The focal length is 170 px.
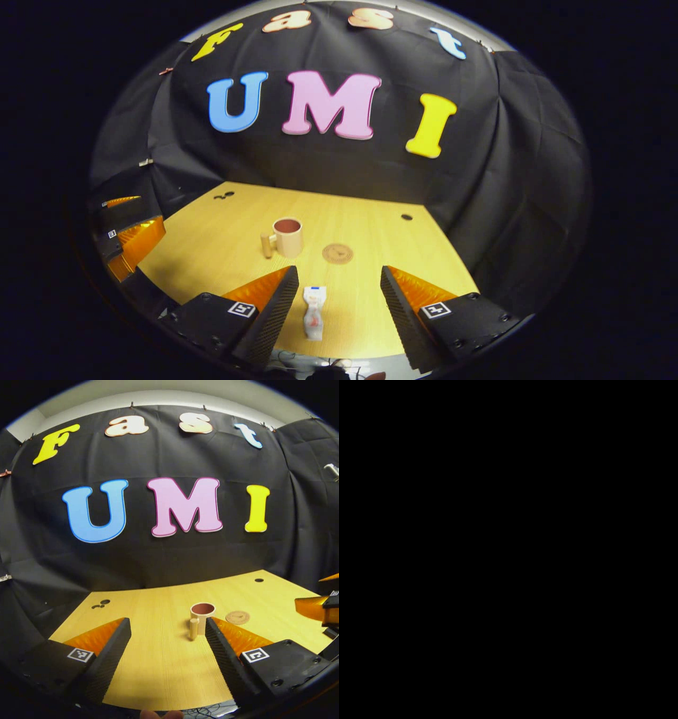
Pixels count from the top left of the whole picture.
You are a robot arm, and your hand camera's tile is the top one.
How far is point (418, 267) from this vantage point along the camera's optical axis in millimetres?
391

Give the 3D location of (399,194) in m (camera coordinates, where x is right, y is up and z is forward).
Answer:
(0.279, 0.001, 0.756)

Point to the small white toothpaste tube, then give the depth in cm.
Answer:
[313, 319], 22.5 cm

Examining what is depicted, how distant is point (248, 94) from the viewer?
505mm

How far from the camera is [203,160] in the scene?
635 mm

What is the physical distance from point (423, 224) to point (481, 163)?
0.454 meters

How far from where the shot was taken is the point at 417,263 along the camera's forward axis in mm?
408

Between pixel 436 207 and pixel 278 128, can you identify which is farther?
pixel 436 207

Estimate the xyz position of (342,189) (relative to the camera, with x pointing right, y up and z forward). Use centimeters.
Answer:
(1.3, 2.8, 76.6)

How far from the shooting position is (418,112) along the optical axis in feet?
1.764

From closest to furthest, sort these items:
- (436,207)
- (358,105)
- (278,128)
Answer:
(358,105)
(278,128)
(436,207)

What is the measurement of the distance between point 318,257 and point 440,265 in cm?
35.4

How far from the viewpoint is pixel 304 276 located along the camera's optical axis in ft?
1.161

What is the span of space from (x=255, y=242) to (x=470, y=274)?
37.28 inches

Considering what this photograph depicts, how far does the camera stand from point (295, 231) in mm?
385

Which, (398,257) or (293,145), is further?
(293,145)

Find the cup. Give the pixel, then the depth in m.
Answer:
(288, 237), 0.380 m

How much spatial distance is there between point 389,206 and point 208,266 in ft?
2.440

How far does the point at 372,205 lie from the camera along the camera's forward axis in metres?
0.744
